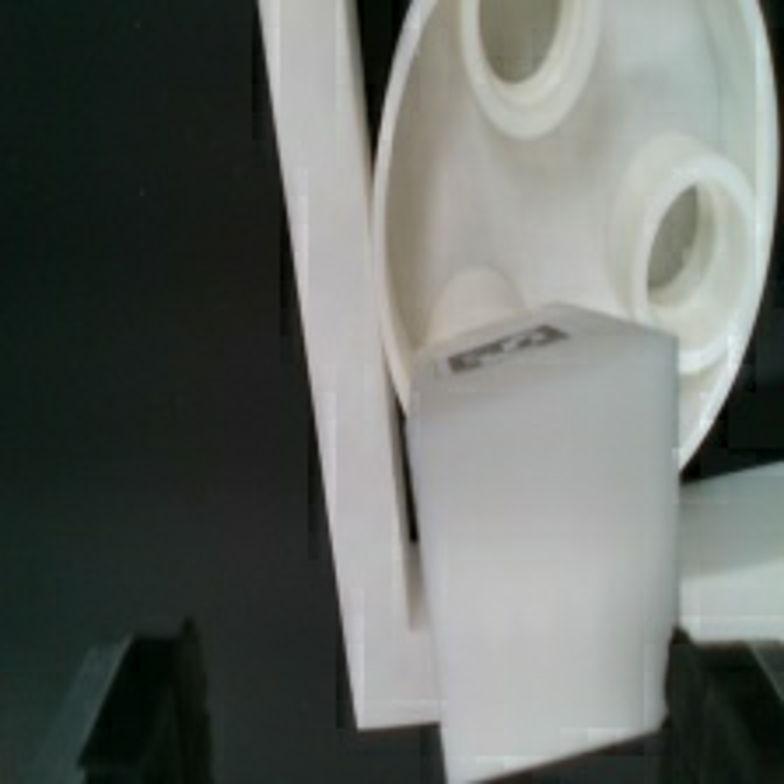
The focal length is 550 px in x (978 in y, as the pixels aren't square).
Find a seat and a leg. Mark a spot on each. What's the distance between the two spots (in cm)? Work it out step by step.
Seat: pixel (579, 176), depth ≈ 16.3 cm
Leg: pixel (544, 491), depth ≈ 7.6 cm
Difference across the image ≈ 5.4 cm
Depth difference = 16.3 - 7.6 = 8.7 cm
Distance = √(difference across the image² + depth difference²) = √(5.4² + 8.7²) = 10.2 cm
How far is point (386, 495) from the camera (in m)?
0.16
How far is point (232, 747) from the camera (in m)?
0.21
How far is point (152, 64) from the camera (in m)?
0.16
